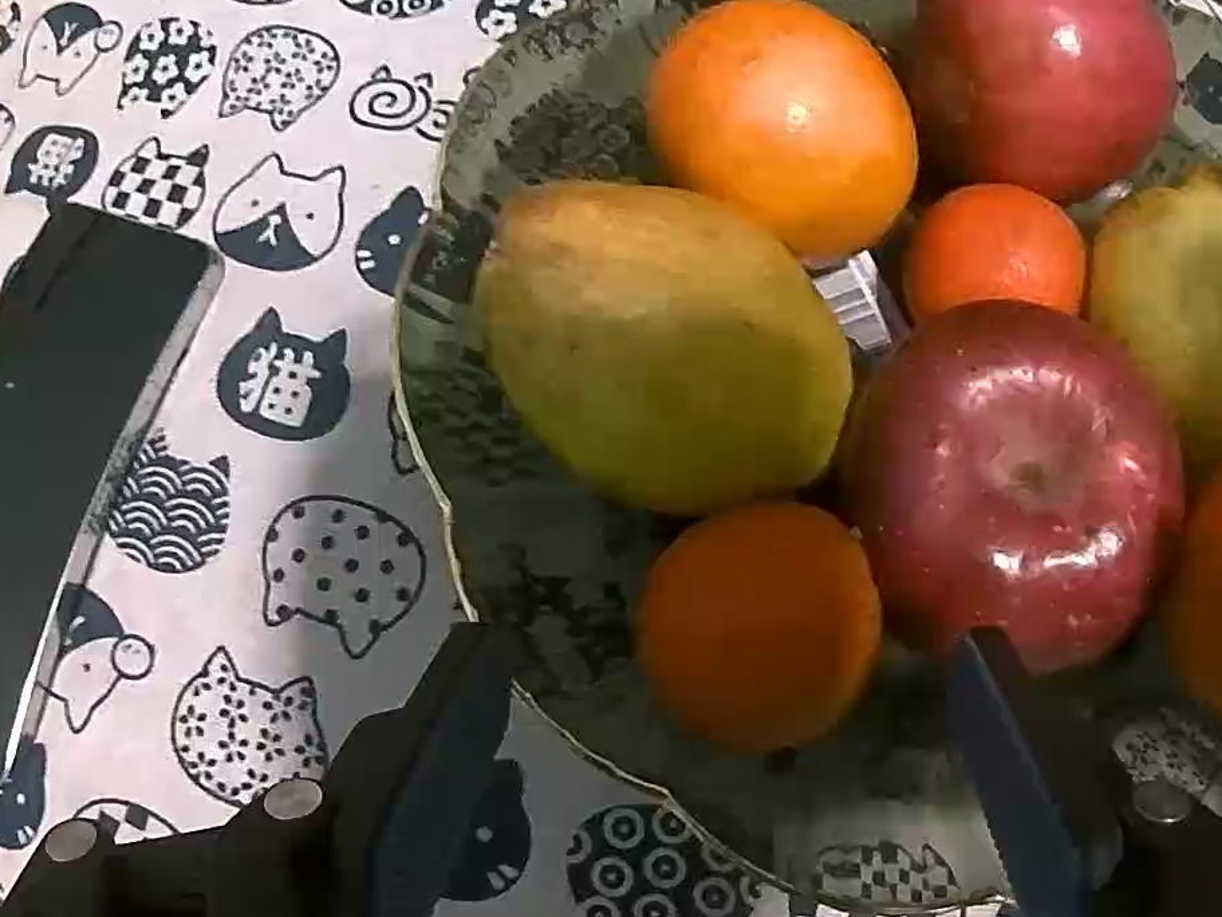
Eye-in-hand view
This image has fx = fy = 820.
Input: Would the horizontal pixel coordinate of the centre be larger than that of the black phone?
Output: yes
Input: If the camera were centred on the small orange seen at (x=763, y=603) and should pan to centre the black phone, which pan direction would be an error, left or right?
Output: right
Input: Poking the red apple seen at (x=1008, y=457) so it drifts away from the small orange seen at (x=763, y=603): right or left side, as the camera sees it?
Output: left
